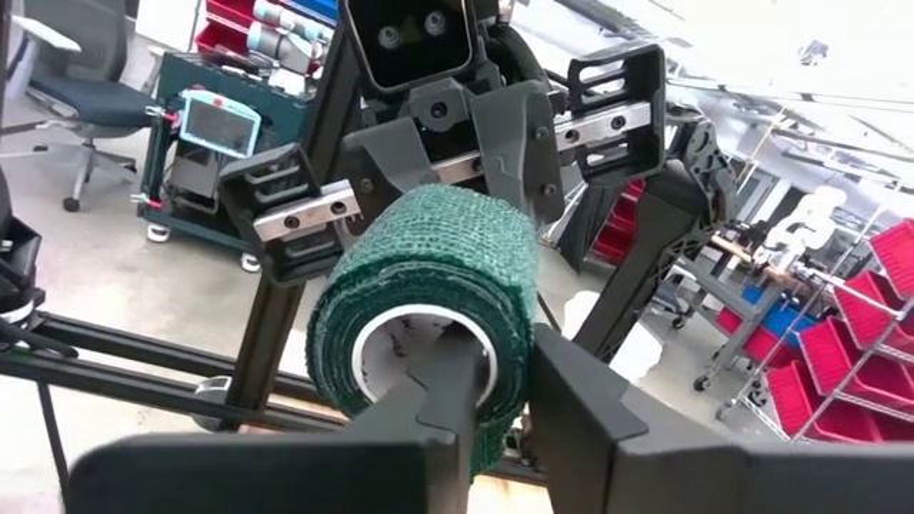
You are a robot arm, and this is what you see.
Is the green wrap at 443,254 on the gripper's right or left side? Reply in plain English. To bring the tool in line with the green wrap at 443,254, nudge it left.
